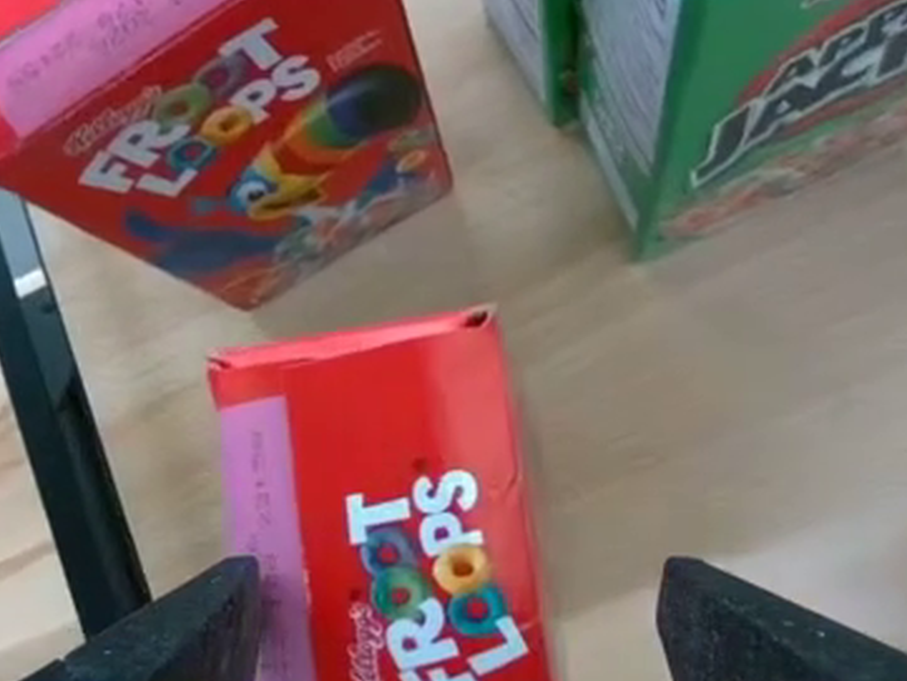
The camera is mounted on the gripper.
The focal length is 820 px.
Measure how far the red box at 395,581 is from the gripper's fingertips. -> 9 millimeters.
